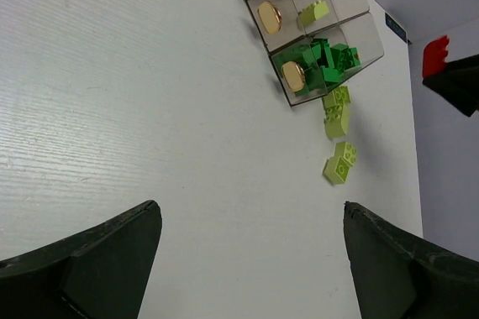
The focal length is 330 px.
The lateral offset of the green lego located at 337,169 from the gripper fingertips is 11.8 cm right.
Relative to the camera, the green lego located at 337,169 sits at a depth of 50.4 cm.
